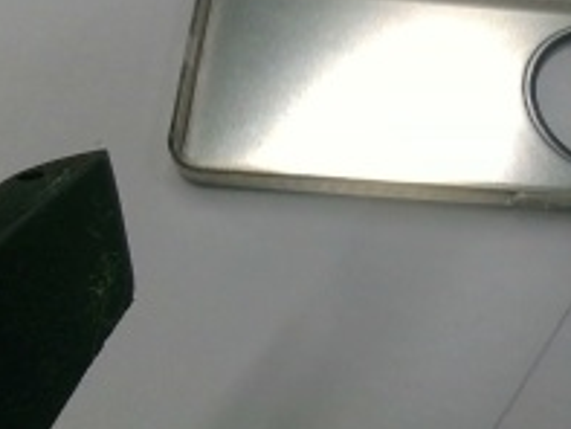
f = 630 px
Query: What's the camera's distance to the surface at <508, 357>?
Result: ~6.2 inches
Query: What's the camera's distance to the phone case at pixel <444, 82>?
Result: ~7.5 inches
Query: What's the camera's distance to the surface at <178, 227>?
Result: ~7.0 inches
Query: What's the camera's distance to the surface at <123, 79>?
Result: ~7.7 inches
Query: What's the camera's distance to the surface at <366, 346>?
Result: ~6.3 inches
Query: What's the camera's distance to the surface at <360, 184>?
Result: ~7.0 inches
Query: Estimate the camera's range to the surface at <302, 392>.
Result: ~6.2 inches
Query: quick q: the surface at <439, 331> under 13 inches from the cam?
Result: yep
